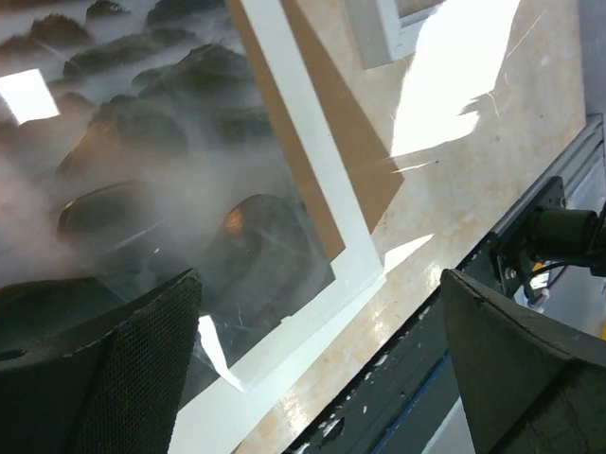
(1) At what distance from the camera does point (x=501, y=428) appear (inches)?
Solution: 3.8 inches
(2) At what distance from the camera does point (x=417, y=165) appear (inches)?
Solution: 13.3 inches
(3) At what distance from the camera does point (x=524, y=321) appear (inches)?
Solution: 3.7 inches
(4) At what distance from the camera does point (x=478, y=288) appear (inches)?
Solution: 4.7 inches
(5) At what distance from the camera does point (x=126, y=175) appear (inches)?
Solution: 7.5 inches
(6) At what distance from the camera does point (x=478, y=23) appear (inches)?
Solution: 15.0 inches
